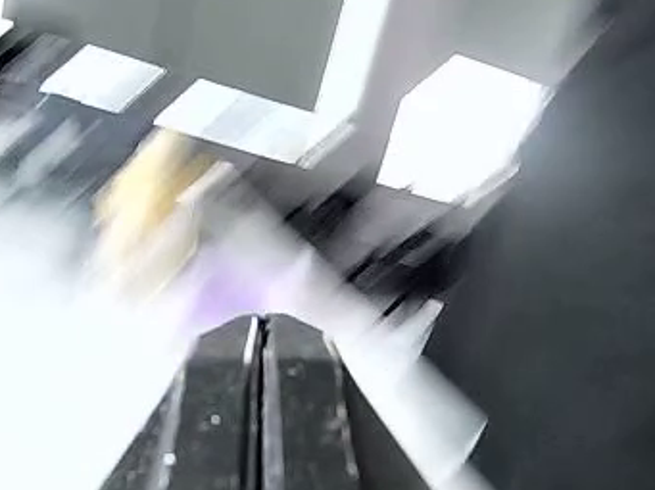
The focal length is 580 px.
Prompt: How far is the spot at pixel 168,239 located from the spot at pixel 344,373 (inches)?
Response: about 23.7 inches

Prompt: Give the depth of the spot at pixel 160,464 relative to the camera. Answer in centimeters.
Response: about 5.9 centimeters

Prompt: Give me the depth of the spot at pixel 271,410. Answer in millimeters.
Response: about 66 millimeters

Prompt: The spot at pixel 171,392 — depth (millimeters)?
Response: about 69 millimeters

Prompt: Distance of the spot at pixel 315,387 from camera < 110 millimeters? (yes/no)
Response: yes

